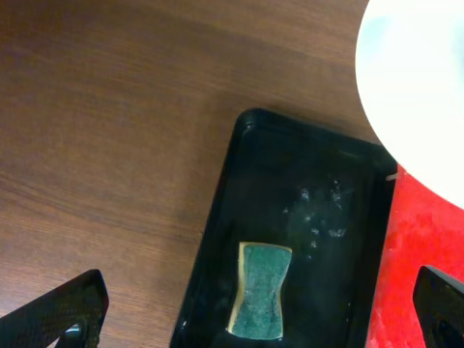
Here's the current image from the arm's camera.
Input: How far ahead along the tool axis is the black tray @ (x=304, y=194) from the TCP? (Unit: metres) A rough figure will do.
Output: 0.25 metres
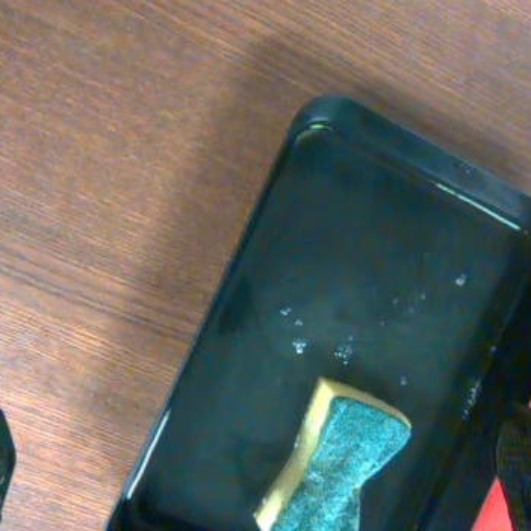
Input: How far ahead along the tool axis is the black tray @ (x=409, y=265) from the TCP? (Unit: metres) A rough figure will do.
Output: 0.20 metres
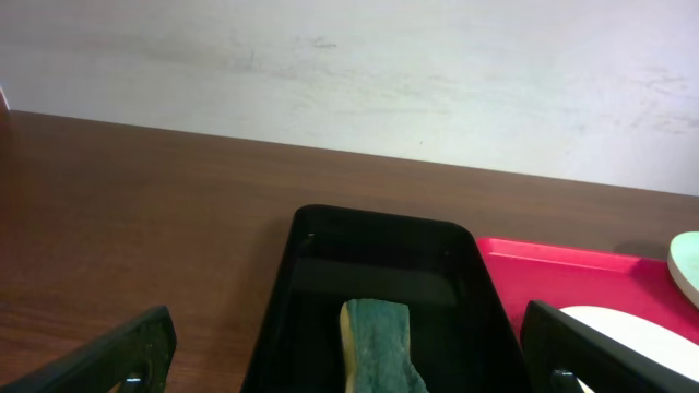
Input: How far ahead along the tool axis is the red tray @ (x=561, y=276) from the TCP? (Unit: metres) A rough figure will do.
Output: 0.25 metres
